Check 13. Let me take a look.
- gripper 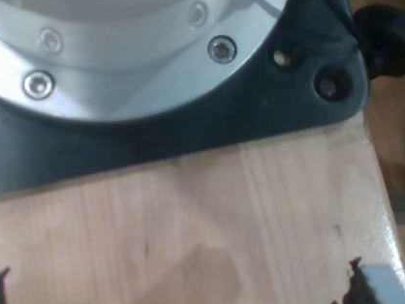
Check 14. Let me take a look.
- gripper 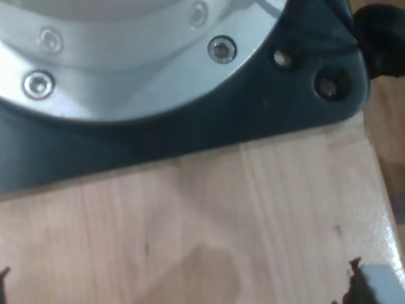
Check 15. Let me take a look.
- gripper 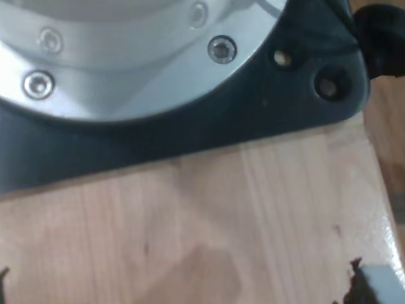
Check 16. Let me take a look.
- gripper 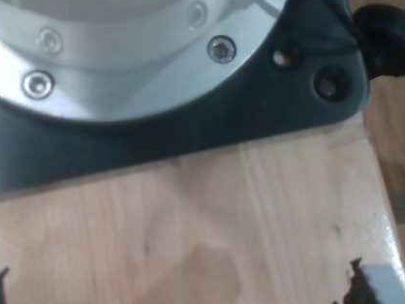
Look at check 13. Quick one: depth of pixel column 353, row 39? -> 188 mm
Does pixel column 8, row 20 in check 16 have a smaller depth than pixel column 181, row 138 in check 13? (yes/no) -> Yes
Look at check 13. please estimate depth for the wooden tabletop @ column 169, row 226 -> 182 mm
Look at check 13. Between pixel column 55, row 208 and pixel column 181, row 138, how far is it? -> 43 mm
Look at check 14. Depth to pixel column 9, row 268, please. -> 176 mm
